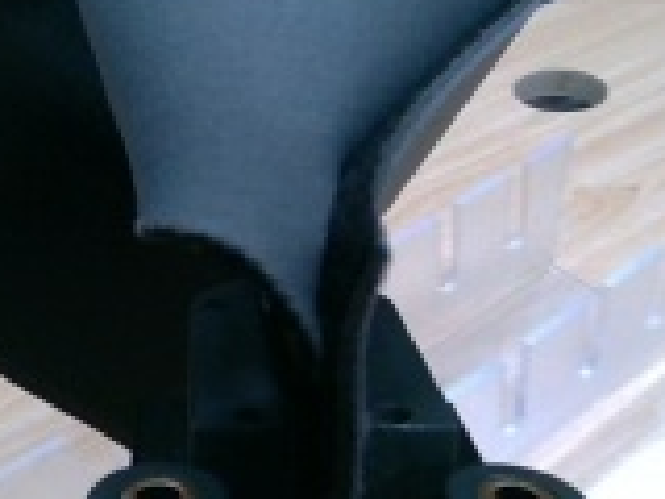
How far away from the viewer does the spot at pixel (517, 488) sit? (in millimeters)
79 mm
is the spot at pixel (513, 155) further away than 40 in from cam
no
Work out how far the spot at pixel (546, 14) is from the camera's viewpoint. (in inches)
24.2 in
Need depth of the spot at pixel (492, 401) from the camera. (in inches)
11.2 in
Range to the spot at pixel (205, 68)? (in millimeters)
79 mm
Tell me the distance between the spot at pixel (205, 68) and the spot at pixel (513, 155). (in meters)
0.421 m
